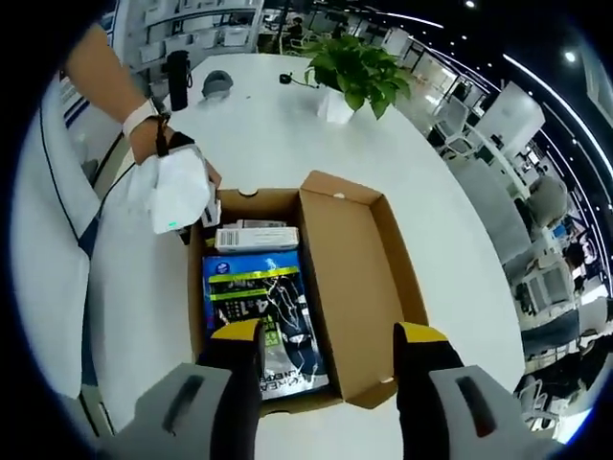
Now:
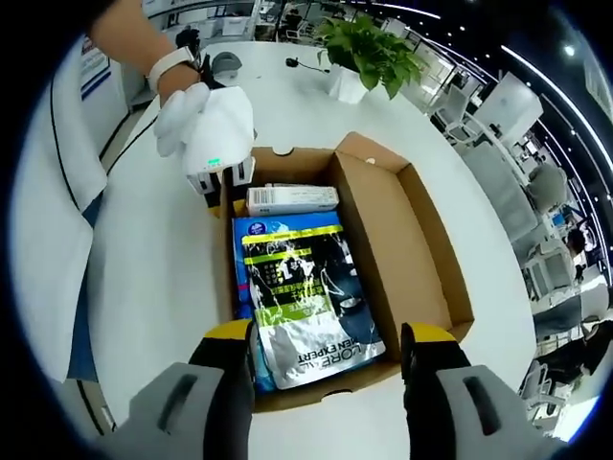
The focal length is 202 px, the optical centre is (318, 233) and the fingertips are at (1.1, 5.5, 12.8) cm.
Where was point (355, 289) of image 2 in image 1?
[306, 326]
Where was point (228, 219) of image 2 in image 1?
[199, 259]
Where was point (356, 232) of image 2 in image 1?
[310, 273]
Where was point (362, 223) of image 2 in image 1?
[313, 267]
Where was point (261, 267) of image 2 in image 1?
[223, 304]
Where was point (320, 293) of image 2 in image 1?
[271, 329]
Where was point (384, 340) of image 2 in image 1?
[328, 373]
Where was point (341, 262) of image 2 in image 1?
[294, 301]
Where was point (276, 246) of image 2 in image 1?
[237, 285]
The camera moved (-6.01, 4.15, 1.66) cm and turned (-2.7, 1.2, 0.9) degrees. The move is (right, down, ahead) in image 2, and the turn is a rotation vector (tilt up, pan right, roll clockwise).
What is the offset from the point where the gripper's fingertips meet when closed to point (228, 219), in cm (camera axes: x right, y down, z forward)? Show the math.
Match in image 1: (199, 259)
Lens distortion: too large to triangulate
Depth by eye ≈ 22.1 cm
Right of the camera ≈ -10.6 cm
Down from the camera ≈ -1.6 cm
From the fingertips = (right, down, depth) - fingertips = (-10.6, -1.6, 22.1) - (1.1, 5.5, 12.8) = (-11.7, -7.1, 9.3) cm
Between the fingers? no
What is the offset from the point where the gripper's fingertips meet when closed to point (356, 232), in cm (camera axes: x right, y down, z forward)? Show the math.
Match in image 1: (310, 273)
Lens distortion: small
With the camera's turn undone = (310, 273) rotated by (2.7, -1.2, -0.9) degrees = (306, 263)
Parallax in x = 306 - 356 = -50 px
Pixels from centre = 306 - 318 = -12 px
Depth = (focal length × move right - pixels from centre × move ahead) / parallax = (202 × (-6.01) - (-12) × 1.66) / (-50) = (-1214.02 - (-19.92)) / (-50) = -1194.1 / (-50) = 23.9 cm
Right of the camera = (x - centre x) × depth / focal length = (356 - 318) × 23.9 / 202 = 4.5 cm
Down from the camera = (y - centre y) × depth / focal length = (232 - 233) × 23.9 / 202 = -0.1 cm
From the fingertips = (right, down, depth) - fingertips = (4.5, -0.1, 23.9) - (1.1, 5.5, 12.8) = (3.4, -5.6, 11.1) cm
Between the fingers? no
